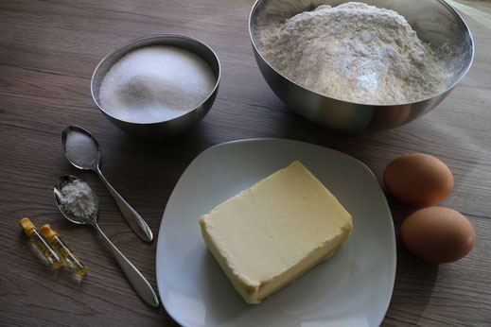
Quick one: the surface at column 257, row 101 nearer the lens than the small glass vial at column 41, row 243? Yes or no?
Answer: No
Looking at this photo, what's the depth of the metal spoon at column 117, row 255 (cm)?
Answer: 43.8 cm
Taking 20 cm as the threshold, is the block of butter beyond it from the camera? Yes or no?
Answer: Yes
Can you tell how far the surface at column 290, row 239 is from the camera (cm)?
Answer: 41.3 cm
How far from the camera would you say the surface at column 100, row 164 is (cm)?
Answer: 49.9 cm
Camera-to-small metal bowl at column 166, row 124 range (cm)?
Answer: 46.3 cm
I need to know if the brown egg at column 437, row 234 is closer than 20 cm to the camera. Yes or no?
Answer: No
